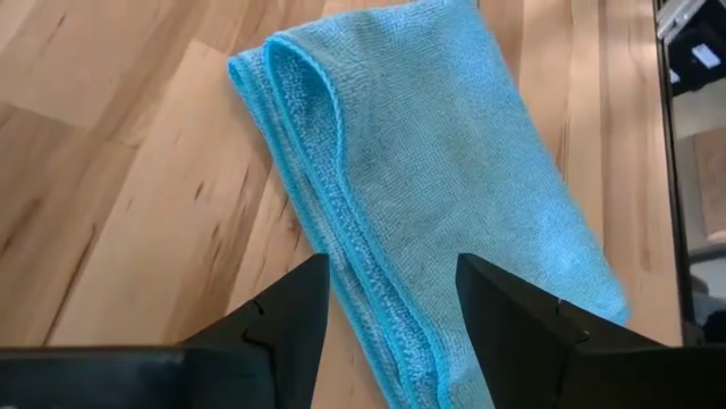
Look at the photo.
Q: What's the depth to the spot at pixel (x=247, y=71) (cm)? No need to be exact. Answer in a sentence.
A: The scene depth at the spot at pixel (x=247, y=71) is 14 cm.
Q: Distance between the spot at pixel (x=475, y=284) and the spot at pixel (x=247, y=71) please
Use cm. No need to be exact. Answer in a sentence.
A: The segment joining the spot at pixel (x=475, y=284) and the spot at pixel (x=247, y=71) has a length of 11 cm.
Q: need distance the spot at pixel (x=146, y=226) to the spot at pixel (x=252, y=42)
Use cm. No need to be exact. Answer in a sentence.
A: The distance from the spot at pixel (x=146, y=226) to the spot at pixel (x=252, y=42) is 8 cm.
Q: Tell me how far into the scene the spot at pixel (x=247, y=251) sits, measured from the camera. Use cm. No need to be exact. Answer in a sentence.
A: The estimated depth of the spot at pixel (x=247, y=251) from the camera is 13 cm.
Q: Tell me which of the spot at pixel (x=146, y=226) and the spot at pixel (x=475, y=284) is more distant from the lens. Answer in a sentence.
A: From the camera's viewpoint, the farther of the spot at pixel (x=146, y=226) and the spot at pixel (x=475, y=284) is the spot at pixel (x=146, y=226).
